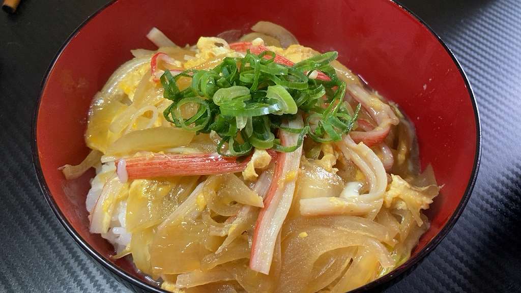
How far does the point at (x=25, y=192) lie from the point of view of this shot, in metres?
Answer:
roughly 0.213 metres
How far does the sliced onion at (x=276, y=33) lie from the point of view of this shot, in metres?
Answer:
roughly 0.225 metres
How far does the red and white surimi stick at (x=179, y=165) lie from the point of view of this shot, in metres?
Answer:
roughly 0.164 metres
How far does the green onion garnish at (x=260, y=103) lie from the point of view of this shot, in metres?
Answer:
roughly 0.164 metres
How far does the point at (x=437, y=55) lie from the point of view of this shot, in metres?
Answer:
roughly 0.192 metres
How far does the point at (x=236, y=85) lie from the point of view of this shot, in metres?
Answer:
roughly 0.169 metres
